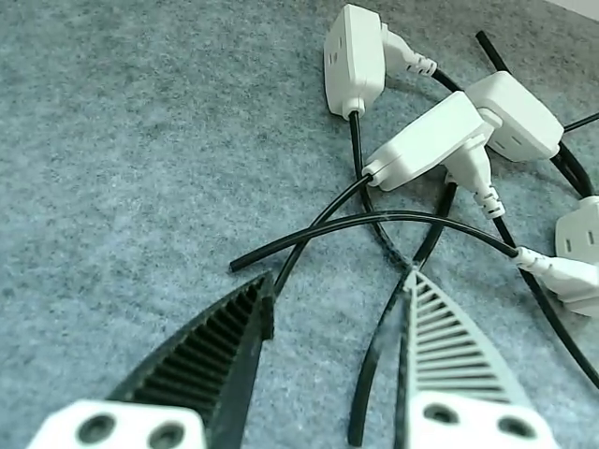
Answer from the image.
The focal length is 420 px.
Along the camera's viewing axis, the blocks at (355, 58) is 0.217 m out.
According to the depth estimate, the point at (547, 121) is 0.229 m from the camera.
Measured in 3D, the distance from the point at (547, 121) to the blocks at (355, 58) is 0.110 m.
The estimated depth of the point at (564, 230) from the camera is 0.220 m.
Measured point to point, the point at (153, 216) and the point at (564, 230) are 0.205 m apart.
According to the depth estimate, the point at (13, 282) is 0.160 m from the camera.
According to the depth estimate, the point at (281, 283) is 0.182 m from the camera.
